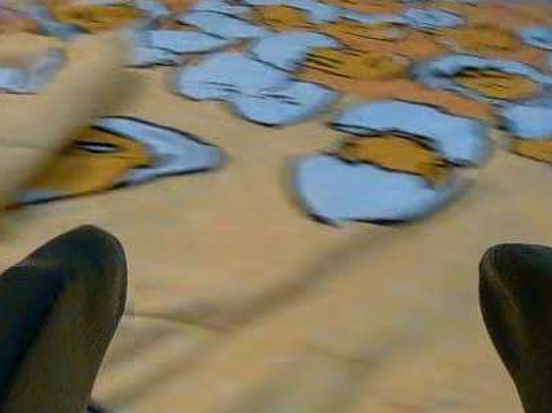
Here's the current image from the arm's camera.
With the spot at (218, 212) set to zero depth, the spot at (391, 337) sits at -8 centimeters.
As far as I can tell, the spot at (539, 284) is 9 centimeters from the camera.
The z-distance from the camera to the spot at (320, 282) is 32 centimeters.
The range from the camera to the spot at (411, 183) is 43 centimeters.
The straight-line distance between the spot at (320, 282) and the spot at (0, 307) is 27 centimeters.
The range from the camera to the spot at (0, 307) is 7 centimeters.
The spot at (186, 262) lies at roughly 33 centimeters from the camera.
